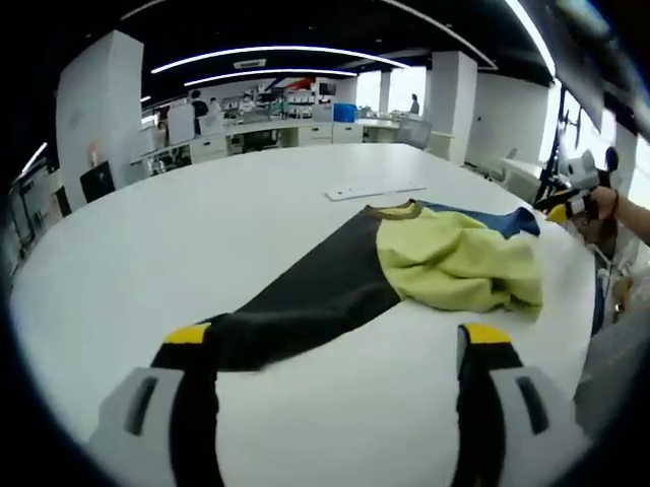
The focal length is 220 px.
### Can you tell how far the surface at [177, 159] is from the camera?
I'd say 201.7cm.

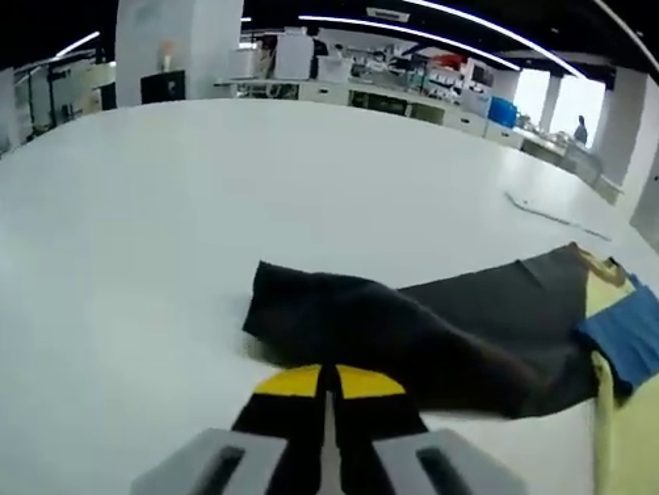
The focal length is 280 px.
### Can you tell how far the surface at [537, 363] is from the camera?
I'd say 12.7cm.

